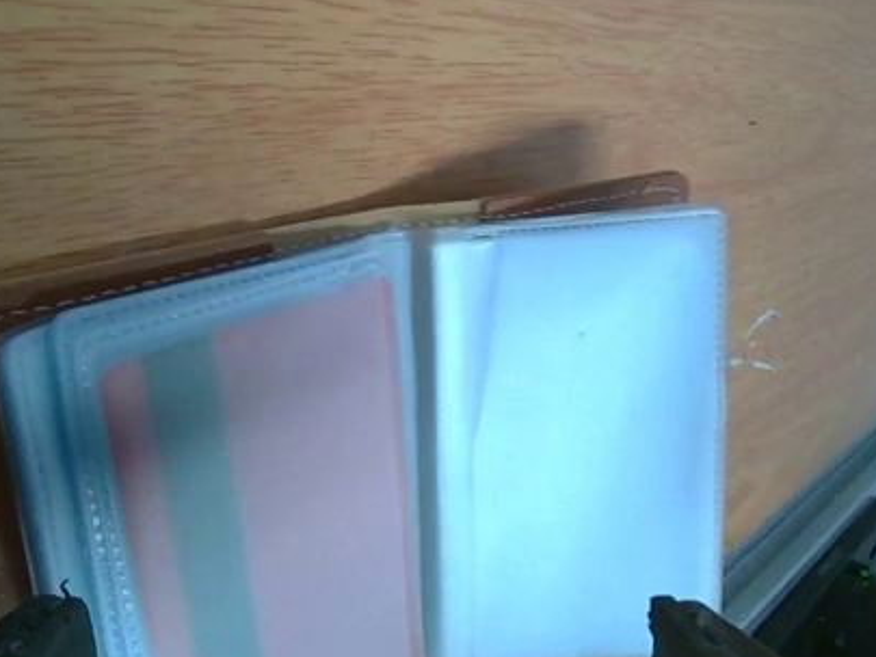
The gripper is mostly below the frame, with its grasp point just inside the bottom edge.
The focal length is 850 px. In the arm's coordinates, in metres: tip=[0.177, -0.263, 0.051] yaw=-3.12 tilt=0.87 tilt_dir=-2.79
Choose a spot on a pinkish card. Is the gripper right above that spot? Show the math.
Pinkish card: at (293, 526)
Spot straight below the gripper: (197, 560)
Gap right in the picture ≈ 0.018 m
Gap up in the picture ≈ 0.000 m
Picture right, in the arm's axes = (cos(yaw), sin(yaw)) = (cos(-3.12), sin(-3.12)) = (-1.000, -0.022)
Picture up, in the arm's axes = (-sin(yaw), cos(yaw)) = (0.022, -1.000)
Move = gap right × picture right + gap up × picture up = 0.018 × (-1.000, -0.022) + 0.000 × (0.022, -1.000) = (-0.018, 0.000) m
New position = tip + move = (0.177, -0.263) + (-0.018, 0.000) = (0.159, -0.263) m
Distance to move = √((-0.018)² + 0.000²) = 0.018 m
Lined up (within 0.02 m)? 0.018 < 0.02, so yes
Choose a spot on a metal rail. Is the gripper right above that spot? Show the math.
Metal rail: at (801, 526)
Spot straight below the gripper: (197, 560)
Gap right in the picture ≈ 0.326 m
Gap up in the picture ≈ -0.101 m (measured parallel to the ground, though from here the point appears above the landing spot)
Picture right, in the arm's axes = (cos(yaw), sin(yaw)) = (cos(-3.12), sin(-3.12)) = (-1.000, -0.022)
Picture up, in the arm's axes = (-sin(yaw), cos(yaw)) = (0.022, -1.000)
Move = gap right × picture right + gap up × picture up = 0.326 × (-1.000, -0.022) + (-0.101) × (0.022, -1.000) = (-0.328, 0.094) m
New position = tip + move = (0.177, -0.263) + (-0.328, 0.094) = (-0.151, -0.169) m
Distance to move = √((-0.328)² + 0.094²) = 0.341 m
Lined up (within 0.02 m)? 0.341 ≥ 0.02, so no
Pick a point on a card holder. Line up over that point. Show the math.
Card holder: at (325, 483)
Spot straight below the gripper: (197, 560)
Gap right in the picture ≈ 0.024 m
Gap up in the picture ≈ 0.004 m
Picture right, in the arm's axes = (cos(yaw), sin(yaw)) = (cos(-3.12), sin(-3.12)) = (-1.000, -0.022)
Picture up, in the arm's axes = (-sin(yaw), cos(yaw)) = (0.022, -1.000)
Move = gap right × picture right + gap up × picture up = 0.024 × (-1.000, -0.022) + 0.004 × (0.022, -1.000) = (-0.024, -0.005) m
New position = tip + move = (0.177, -0.263) + (-0.024, -0.005) = (0.153, -0.268) m
Distance to move = √((-0.024)² + (-0.005)²) = 0.025 m
Lined up to begin with (within 0.02 m)? 0.025 ≥ 0.02, so no
